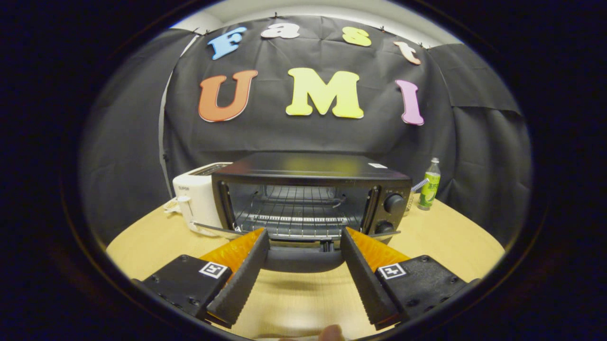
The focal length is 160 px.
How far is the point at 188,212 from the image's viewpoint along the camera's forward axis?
26.3cm

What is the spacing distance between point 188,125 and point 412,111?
113.2 cm

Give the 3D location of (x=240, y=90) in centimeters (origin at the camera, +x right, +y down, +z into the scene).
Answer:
(-30.6, -45.2, 55.4)

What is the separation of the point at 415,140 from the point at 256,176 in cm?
79.7

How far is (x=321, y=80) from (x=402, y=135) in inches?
19.28

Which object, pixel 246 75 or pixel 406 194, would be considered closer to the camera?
pixel 406 194

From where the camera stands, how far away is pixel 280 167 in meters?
0.250

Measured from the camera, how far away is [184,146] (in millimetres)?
583

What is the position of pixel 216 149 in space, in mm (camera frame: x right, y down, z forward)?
(-407, -142, 601)

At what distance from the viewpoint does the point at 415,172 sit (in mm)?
689

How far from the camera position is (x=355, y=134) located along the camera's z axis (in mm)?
627

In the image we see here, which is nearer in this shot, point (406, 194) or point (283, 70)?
point (406, 194)

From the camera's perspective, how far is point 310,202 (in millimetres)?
414

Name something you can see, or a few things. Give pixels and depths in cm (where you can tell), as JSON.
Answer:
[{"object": "black toaster oven", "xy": [308, 165], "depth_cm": 27.6}, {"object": "green bottle", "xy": [430, 184], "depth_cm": 40.1}, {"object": "white slot toaster", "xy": [197, 196], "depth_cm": 25.2}, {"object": "wooden table", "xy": [450, 241]}, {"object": "wire rack", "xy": [296, 209]}]

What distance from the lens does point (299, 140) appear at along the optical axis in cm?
62.2

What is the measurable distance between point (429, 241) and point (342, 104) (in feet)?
2.187

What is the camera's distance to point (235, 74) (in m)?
0.529

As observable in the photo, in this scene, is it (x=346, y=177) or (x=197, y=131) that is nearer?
(x=346, y=177)
